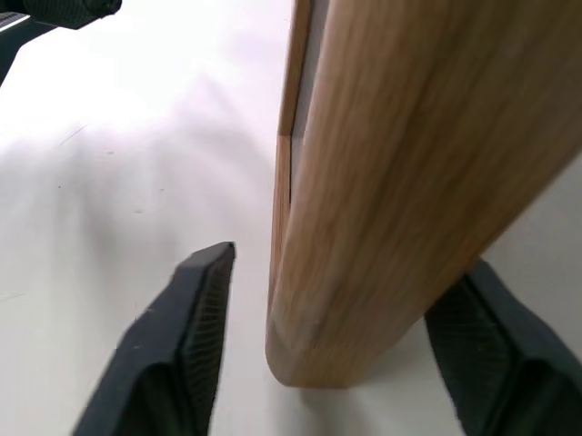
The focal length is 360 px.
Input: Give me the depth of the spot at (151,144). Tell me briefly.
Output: Seen from the camera, the spot at (151,144) lies at a depth of 21.7 cm.
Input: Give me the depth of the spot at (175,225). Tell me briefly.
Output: Seen from the camera, the spot at (175,225) lies at a depth of 17.0 cm.
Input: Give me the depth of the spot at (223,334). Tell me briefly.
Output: Seen from the camera, the spot at (223,334) lies at a depth of 8.2 cm.
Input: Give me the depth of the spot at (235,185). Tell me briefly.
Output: Seen from the camera, the spot at (235,185) lies at a depth of 17.9 cm.
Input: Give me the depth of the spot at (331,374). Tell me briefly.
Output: Seen from the camera, the spot at (331,374) lies at a depth of 10.1 cm.
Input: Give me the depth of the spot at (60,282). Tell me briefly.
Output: Seen from the camera, the spot at (60,282) lies at a depth of 16.2 cm.
